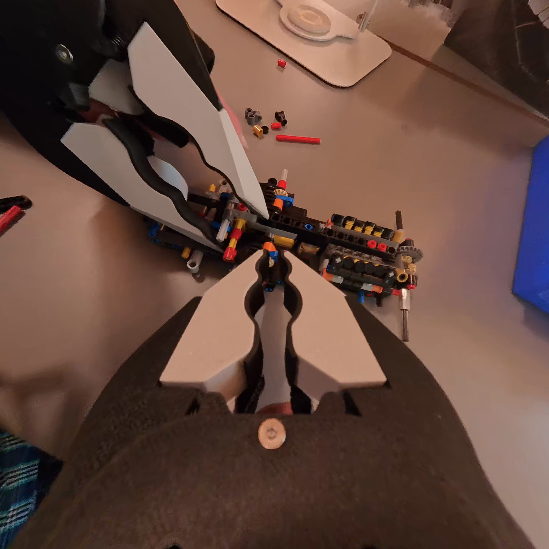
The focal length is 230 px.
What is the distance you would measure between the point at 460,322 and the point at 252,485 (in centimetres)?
22.5

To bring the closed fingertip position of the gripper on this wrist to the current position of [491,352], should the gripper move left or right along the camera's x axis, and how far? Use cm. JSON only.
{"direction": "right", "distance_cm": 18.0}

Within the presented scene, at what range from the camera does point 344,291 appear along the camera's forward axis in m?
0.188

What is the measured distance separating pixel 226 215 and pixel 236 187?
28 millimetres

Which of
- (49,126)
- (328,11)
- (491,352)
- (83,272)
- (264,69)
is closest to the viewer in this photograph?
(49,126)

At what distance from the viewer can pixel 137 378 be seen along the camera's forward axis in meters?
0.064

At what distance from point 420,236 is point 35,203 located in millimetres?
323

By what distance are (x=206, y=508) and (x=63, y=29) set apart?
16.6 centimetres

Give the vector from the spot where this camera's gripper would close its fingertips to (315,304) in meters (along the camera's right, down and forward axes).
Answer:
(0.016, 0.027, -0.061)

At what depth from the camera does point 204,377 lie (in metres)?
0.064

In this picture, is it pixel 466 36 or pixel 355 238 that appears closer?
pixel 355 238

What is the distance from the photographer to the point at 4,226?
0.156 m

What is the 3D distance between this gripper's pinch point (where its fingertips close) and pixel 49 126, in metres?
0.130

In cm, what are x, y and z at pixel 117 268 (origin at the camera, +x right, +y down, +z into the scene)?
(-11.1, -0.4, 16.2)

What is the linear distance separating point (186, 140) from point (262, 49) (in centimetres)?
25.9

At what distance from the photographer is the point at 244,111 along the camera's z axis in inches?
9.66

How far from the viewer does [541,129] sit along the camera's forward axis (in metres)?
0.346

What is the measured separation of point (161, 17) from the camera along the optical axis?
9.5cm

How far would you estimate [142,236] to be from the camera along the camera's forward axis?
175 mm

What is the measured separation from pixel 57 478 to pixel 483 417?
0.242 m

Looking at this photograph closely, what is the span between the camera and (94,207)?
0.578ft

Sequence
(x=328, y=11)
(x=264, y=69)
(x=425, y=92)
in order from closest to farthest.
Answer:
(x=264, y=69) < (x=425, y=92) < (x=328, y=11)

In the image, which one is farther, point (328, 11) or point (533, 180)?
point (328, 11)

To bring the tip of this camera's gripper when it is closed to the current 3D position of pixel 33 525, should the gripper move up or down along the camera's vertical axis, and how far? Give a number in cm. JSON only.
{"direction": "down", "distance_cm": 5.9}

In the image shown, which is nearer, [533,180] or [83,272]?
[83,272]

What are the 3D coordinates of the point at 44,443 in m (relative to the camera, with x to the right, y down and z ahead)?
(-0.122, 0.090, 0.122)

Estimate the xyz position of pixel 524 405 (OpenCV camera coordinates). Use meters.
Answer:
(0.195, 0.102, 0.179)
